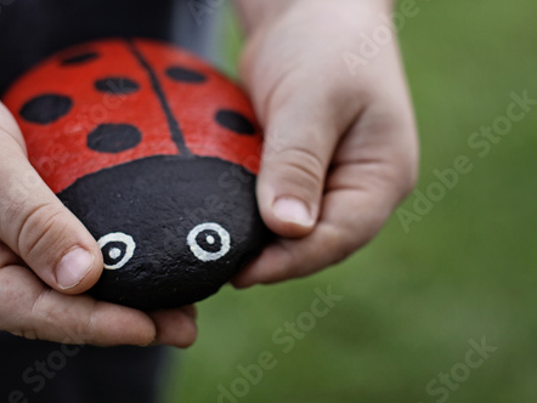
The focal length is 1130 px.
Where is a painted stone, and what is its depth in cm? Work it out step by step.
Location: (147, 165)
Edges: (72, 49), (222, 282)
Apparent size = √((222 − 72)² + (282 − 49)²) = 277 px
Actual size ≈ 8.6 cm
Depth = focal length × actual size / apparent size = 1130 × 8.6 / 277 = 35.1 cm
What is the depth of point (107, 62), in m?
0.392
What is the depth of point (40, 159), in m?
0.349
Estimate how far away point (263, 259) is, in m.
0.367
